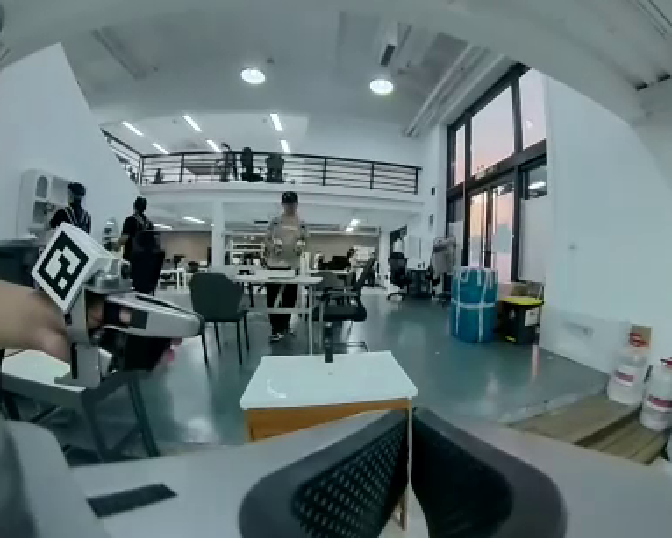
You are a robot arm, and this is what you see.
How far does point (313, 130) lie from the point of view of this shot, in feet? Round it. Answer: roughly 23ft
How far off is point (392, 134) from whoever took this picture, in feet? Round it. Answer: roughly 23ft
What's the distance from my viewpoint to point (500, 242), in feet? Round it. Answer: roughly 13ft
How far does point (392, 134) sit from point (478, 240), in feet? Round it. Answer: roughly 14ft
Which is nearest the camera out of point (478, 240) and point (425, 375)? Answer: point (425, 375)
Seen from the camera, which is farther off, point (436, 358) or point (436, 65)? Answer: point (436, 65)
